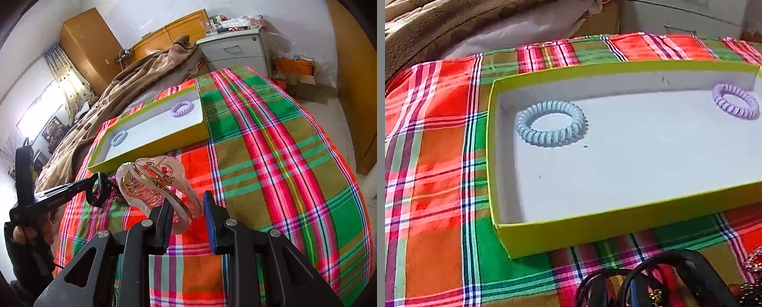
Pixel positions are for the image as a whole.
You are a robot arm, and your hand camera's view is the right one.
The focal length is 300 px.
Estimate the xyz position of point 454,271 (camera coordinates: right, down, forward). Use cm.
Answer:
(-7.3, 6.6, 15.4)

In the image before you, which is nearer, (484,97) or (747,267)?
(747,267)

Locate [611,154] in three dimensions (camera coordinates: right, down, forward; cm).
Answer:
(2.7, 0.0, 21.6)

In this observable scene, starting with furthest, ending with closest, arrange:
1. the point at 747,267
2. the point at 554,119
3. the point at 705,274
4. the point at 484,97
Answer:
the point at 484,97 > the point at 554,119 > the point at 747,267 > the point at 705,274

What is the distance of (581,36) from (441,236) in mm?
703

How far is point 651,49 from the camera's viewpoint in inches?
13.43

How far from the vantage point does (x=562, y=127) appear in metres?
0.240

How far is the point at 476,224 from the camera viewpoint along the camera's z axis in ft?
0.584

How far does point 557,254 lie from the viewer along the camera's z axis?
0.162 metres

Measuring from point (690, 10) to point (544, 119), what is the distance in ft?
2.569

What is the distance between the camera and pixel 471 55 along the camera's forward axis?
1.525 ft

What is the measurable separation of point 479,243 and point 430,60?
0.378 m

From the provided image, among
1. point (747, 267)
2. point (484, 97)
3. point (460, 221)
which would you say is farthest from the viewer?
point (484, 97)

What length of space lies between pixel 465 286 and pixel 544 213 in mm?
67

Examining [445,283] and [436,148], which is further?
[436,148]

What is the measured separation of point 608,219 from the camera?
0.147 meters

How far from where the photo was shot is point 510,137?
0.233 metres

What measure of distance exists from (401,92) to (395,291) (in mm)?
247

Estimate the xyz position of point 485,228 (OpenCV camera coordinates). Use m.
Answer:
(-0.056, 0.045, 0.175)

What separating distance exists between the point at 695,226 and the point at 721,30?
84.8cm

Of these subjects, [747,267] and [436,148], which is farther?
[436,148]

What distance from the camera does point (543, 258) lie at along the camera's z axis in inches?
6.33

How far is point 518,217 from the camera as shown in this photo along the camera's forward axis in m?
0.178
